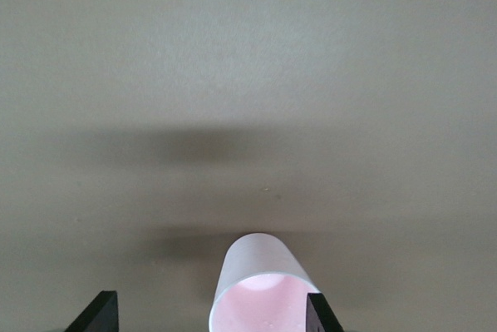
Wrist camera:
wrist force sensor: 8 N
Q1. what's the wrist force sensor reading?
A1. the wrist force sensor reads 8 N.

Q2. How far forward must the end effector still travel before its fingertips come level with the cup seen at <261, 313>? Answer in a sentence.
A2. Looking down the gripper's axis, the fingertips are behind the cup seen at <261, 313> by 88 mm.

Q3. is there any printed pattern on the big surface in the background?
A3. no, it's a plain greyish beige with just some soft shadows and a few tiny specks.

Q4. The cup seen at <261, 313> sideways from the fingers: how far? Answer in a sentence.
A4. Seen from the wrist camera, the cup seen at <261, 313> is offset from the fingertips by 32 mm to the right.

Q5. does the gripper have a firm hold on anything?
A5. it doesn't look like it, since there's a clear gap between the left finger and the cup.

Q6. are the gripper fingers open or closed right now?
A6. open, spread apart

